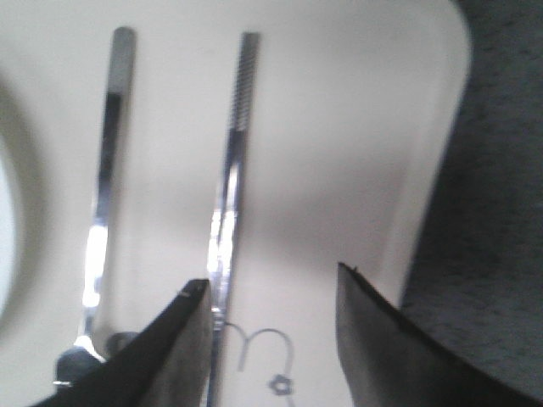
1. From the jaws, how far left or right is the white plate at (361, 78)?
The side offset from the fingertips to the white plate at (361, 78) works out to 3.6 cm to the right.
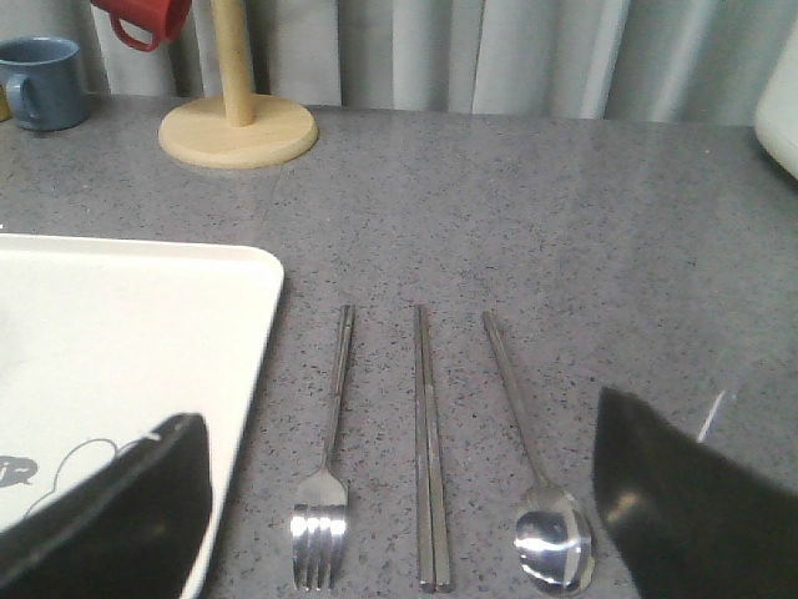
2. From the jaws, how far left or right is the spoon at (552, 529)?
The side offset from the fingertips to the spoon at (552, 529) works out to 7.0 cm to the right.
